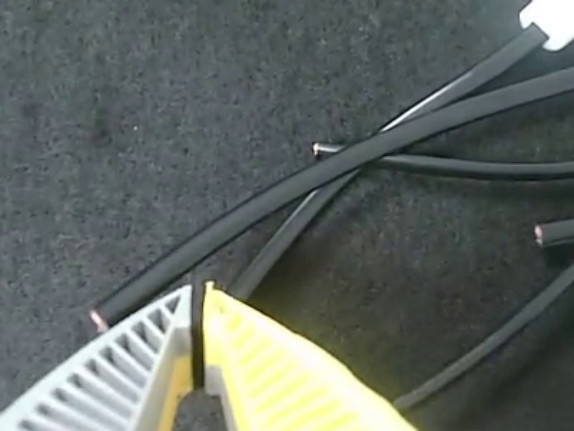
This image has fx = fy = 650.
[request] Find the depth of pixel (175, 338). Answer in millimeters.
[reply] ~114 millimeters
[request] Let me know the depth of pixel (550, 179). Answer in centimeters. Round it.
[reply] ~15 centimeters
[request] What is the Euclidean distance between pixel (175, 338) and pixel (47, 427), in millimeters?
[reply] ~29 millimeters
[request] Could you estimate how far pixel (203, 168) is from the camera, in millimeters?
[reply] ~153 millimeters
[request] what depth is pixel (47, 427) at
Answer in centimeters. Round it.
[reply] ~9 centimeters
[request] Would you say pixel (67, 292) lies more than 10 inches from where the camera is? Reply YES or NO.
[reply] NO
